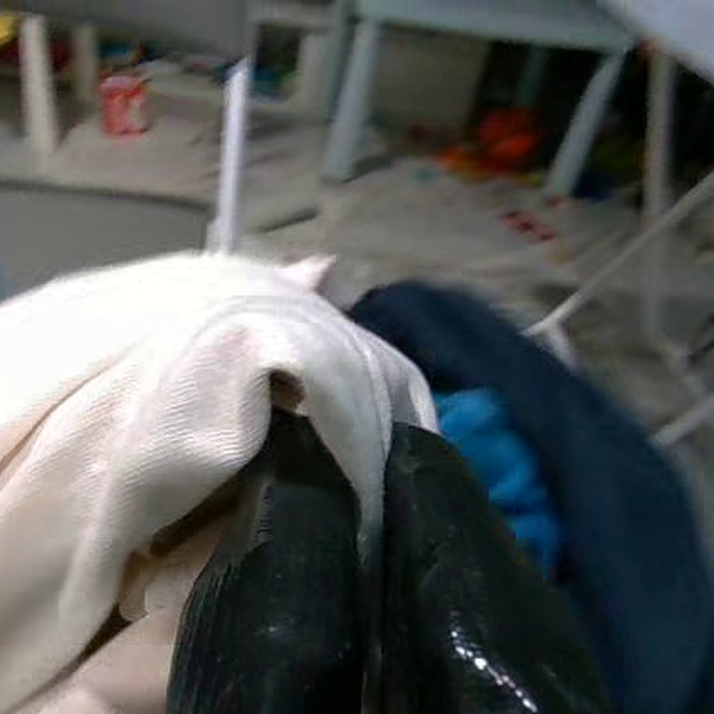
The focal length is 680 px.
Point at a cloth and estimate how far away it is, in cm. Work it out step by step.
Pixel: (474, 420)
Opposite edges: (457, 393), (557, 559)
Span in pixels = √((557 − 457)² + (559 − 393)²) = 194 px
Real span ≈ 6.4 cm
Distance = focal length × real span ÷ span in pixels = 680 × 6.4 ÷ 194 = 22.4 cm
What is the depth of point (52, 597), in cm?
9.3
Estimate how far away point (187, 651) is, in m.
0.063
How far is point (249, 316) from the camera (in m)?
0.076
